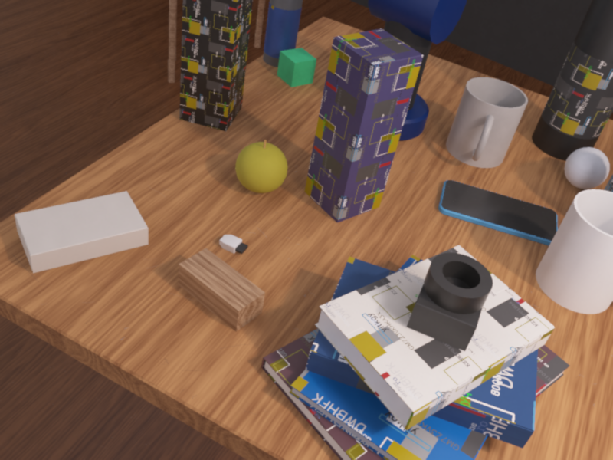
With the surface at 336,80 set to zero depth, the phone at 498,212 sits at thirteen centimetres.
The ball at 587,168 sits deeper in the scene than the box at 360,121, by nineteen centimetres.
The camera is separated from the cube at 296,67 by ninety-seven centimetres.
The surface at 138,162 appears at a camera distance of seventy-eight centimetres.
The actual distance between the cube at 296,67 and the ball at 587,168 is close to forty-four centimetres.
